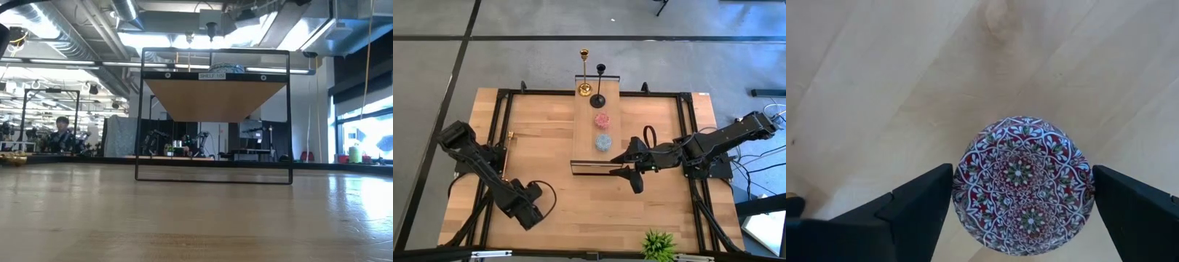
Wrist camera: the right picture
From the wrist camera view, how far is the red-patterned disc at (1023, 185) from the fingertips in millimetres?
11mm
